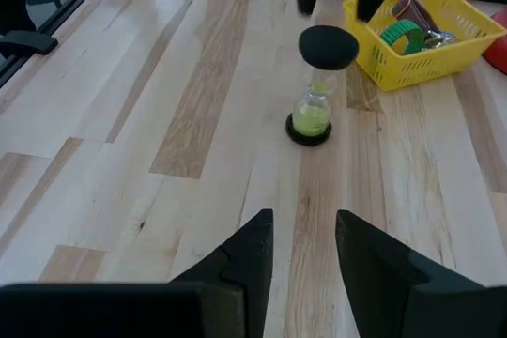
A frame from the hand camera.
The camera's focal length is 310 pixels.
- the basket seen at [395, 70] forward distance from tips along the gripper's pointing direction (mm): 234
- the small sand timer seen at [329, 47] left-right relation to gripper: right
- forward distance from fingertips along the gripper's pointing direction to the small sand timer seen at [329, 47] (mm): 146
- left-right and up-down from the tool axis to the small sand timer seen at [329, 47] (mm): right: 28, up: 61
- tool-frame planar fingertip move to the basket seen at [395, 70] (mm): right: 112, up: 41
